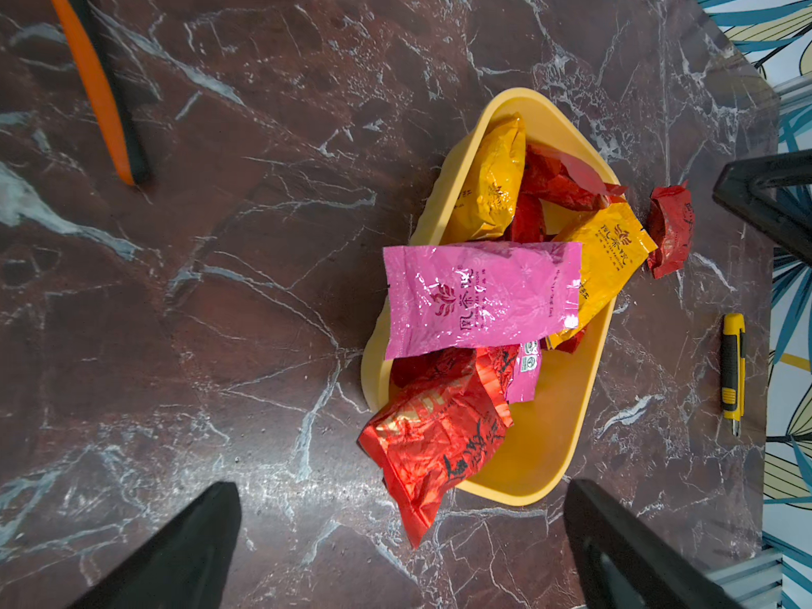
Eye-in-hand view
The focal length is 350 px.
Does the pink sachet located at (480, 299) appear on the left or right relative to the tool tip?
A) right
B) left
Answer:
A) right
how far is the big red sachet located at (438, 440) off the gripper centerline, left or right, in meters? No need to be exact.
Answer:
0.02 m right.
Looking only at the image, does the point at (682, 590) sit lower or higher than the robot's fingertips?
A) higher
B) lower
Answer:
B) lower
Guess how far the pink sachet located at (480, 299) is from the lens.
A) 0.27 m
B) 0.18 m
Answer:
B) 0.18 m
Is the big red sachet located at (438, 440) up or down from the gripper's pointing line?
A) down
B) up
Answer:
A) down
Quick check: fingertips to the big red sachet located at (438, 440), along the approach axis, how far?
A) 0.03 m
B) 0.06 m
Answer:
B) 0.06 m
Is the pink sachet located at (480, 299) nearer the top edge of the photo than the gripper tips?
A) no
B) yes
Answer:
B) yes
